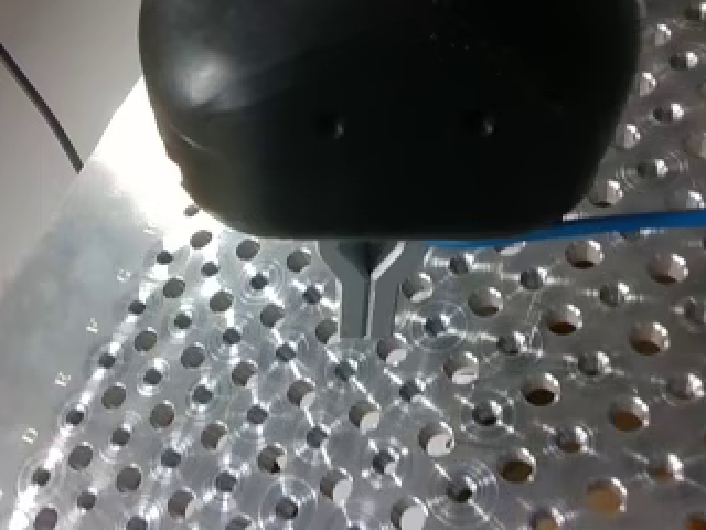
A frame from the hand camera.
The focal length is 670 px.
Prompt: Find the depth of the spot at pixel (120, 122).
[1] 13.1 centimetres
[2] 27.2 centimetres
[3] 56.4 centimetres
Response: 2

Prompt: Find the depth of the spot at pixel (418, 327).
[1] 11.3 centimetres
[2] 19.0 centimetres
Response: 2

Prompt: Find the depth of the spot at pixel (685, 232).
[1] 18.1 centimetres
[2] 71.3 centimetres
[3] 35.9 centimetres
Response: 1

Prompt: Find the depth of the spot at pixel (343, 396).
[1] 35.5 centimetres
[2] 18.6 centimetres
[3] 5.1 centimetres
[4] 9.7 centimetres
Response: 2

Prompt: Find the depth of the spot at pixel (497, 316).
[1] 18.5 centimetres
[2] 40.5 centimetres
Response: 1

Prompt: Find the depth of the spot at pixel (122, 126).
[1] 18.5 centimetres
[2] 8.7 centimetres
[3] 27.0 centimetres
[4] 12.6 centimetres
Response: 3

